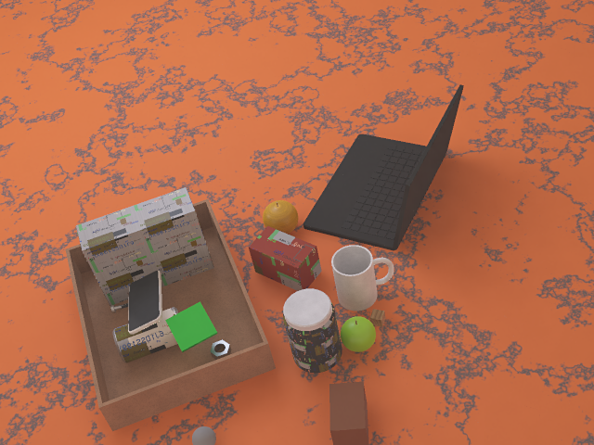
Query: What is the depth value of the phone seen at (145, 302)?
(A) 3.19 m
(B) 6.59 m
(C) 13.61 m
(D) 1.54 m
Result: (D) 1.54 m
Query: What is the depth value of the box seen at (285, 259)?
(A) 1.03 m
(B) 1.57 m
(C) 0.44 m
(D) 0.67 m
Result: (B) 1.57 m
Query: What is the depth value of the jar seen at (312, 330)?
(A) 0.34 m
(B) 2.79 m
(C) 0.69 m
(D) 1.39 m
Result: (D) 1.39 m
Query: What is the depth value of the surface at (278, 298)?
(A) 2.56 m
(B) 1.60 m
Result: (B) 1.60 m
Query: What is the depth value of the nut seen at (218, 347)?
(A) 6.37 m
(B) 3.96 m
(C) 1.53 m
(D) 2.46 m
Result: (C) 1.53 m
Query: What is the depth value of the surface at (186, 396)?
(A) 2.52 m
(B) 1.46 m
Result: (B) 1.46 m
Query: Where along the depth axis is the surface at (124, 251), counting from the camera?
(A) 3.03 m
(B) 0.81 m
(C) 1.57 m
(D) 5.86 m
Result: (C) 1.57 m
